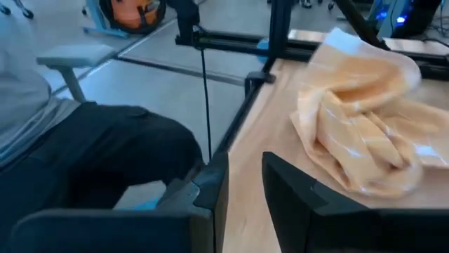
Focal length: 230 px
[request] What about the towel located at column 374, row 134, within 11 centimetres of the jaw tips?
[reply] No
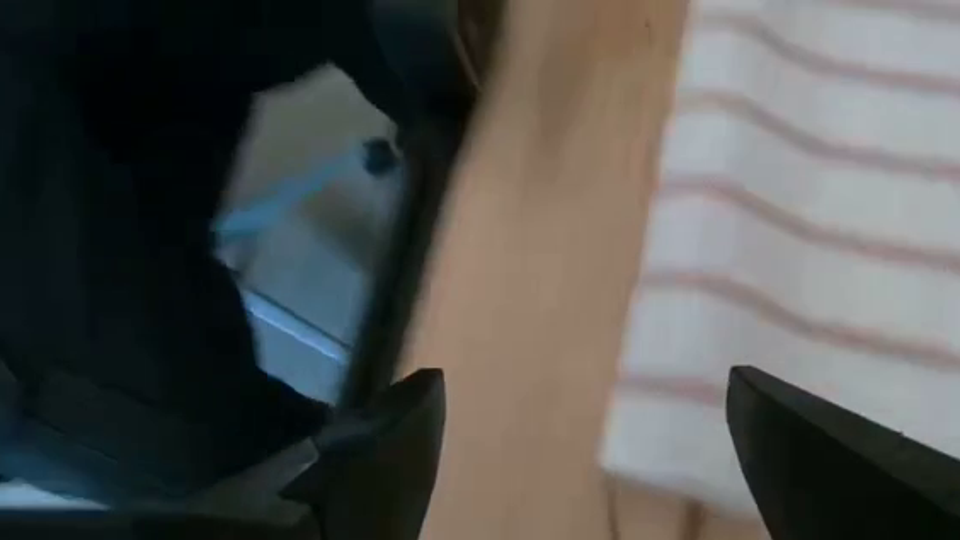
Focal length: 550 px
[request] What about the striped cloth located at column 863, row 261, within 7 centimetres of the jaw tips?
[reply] No
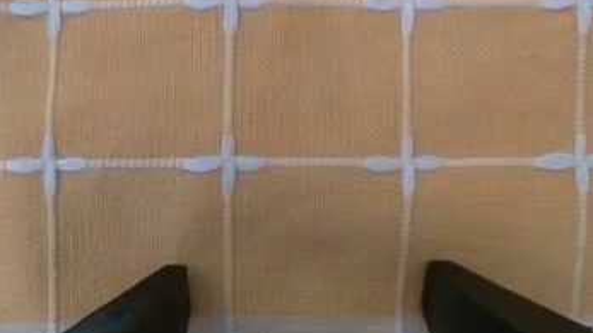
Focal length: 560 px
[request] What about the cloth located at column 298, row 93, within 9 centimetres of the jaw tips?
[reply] Yes
